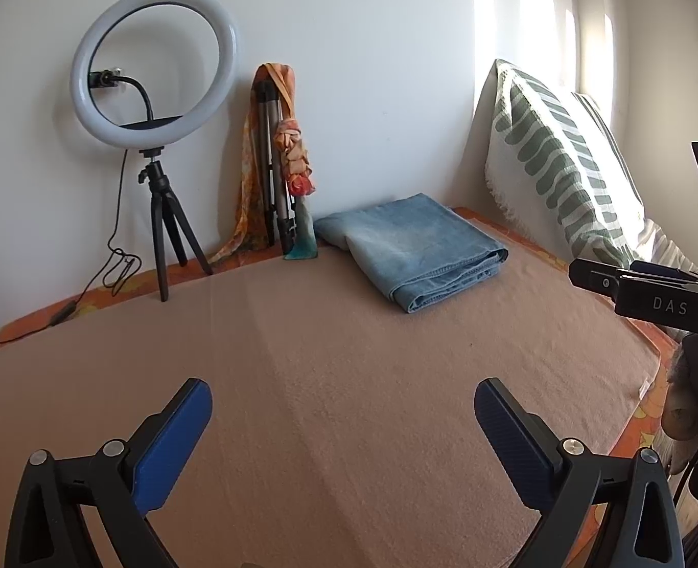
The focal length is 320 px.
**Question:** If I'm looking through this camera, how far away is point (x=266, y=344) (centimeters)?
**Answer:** 33.8 cm

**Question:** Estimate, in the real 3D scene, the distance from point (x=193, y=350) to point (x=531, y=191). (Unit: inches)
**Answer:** 27.5 in

